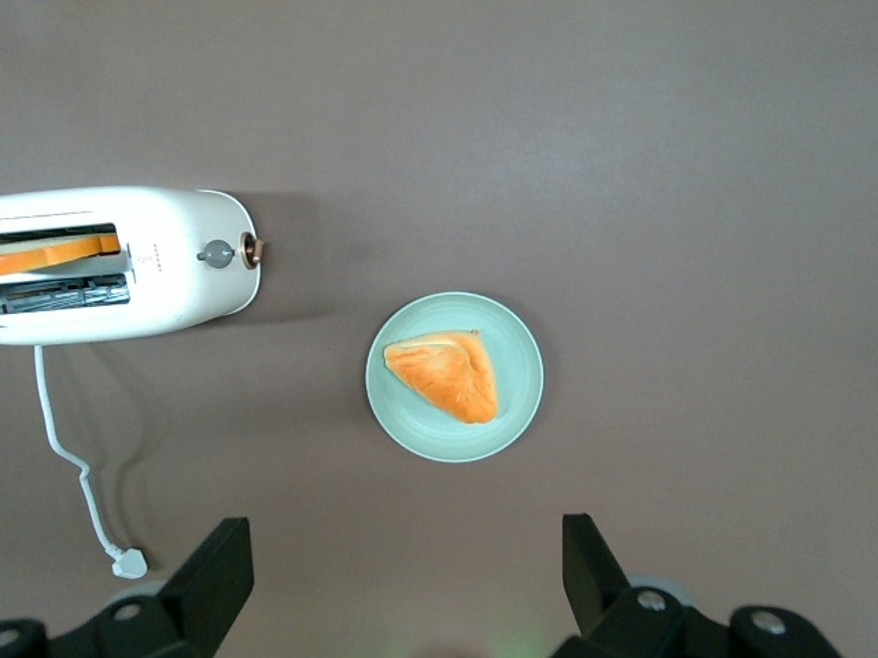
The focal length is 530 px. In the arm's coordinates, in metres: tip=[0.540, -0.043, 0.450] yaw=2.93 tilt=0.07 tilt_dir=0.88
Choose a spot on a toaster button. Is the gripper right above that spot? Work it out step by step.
Toaster button: at (217, 254)
Going straight down, the gripper lands at: (450, 302)
Offset right in the image ~ -0.196 m
Offset up in the image ~ 0.064 m
Image right, in the arm's axes = (cos(yaw), sin(yaw)) = (cos(2.93), sin(2.93)) = (-0.978, 0.210)
Image up, in the arm's axes = (-sin(yaw), cos(yaw)) = (-0.210, -0.978)
Move = offset right * image right + offset up * image up = -0.196 * (-0.978, 0.210) + 0.064 * (-0.210, -0.978) = (0.178, -0.104) m
Goal = tip + move = (0.540, -0.043) + (0.178, -0.104) = (0.718, -0.147) m
Length of the move = sqrt(0.178**2 + (-0.104)**2) = 0.206 m
Lined up (within 0.02 m)? 0.206 >= 0.02, so no
